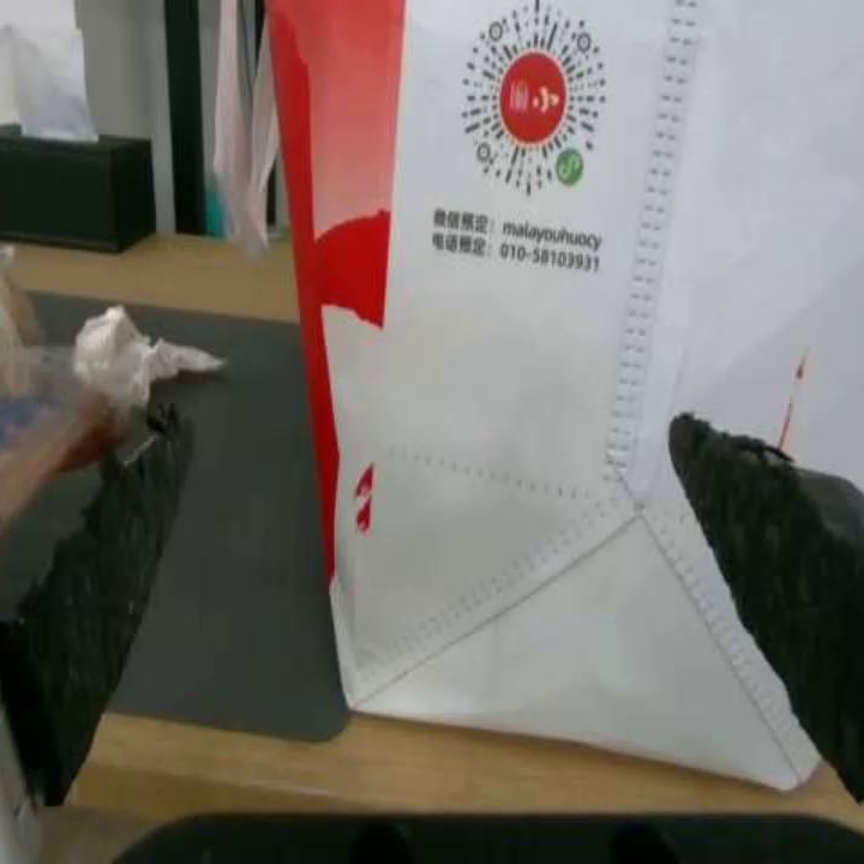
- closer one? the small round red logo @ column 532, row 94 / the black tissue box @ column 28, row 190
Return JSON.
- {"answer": "small round red logo"}
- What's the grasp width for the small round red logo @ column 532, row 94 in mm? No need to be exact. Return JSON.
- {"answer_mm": 20}
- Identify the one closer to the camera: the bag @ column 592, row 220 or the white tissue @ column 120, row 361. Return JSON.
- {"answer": "bag"}
